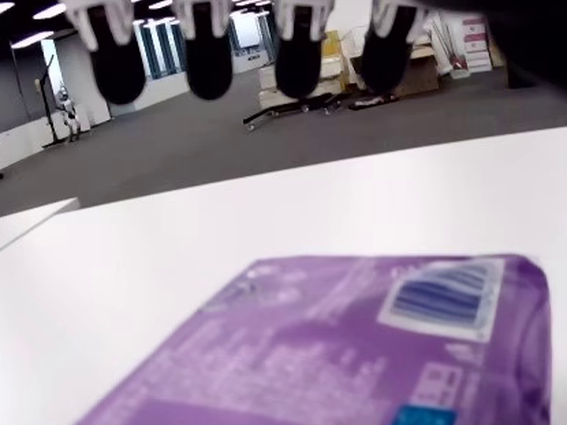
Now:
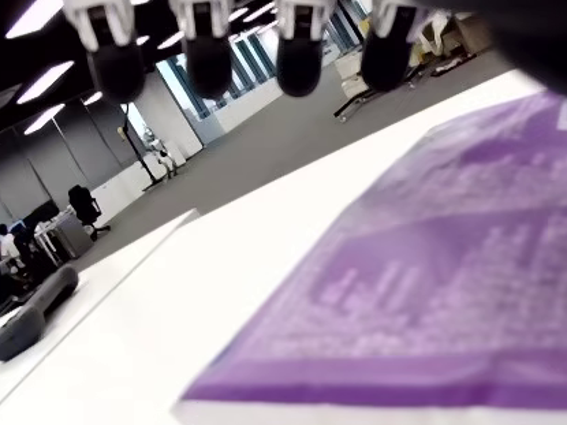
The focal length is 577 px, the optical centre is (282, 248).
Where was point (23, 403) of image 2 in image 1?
out of view
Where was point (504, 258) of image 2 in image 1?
out of view
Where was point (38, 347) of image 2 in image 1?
out of view
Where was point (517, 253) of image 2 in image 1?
out of view
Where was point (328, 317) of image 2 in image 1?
out of view
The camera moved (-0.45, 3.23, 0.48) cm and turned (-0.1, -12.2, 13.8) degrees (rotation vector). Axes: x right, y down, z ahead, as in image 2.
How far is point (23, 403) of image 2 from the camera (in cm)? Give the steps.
Same point in image 1: out of view, so can't triangulate
Depth: about 41.7 cm
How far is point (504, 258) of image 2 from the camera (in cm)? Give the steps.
Same point in image 1: out of view, so can't triangulate
Depth: about 7.5 cm
